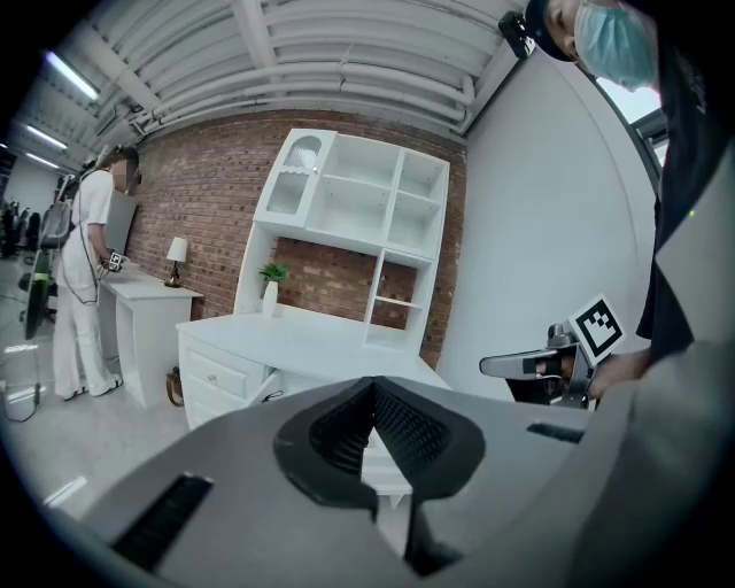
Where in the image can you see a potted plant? <272, 277>
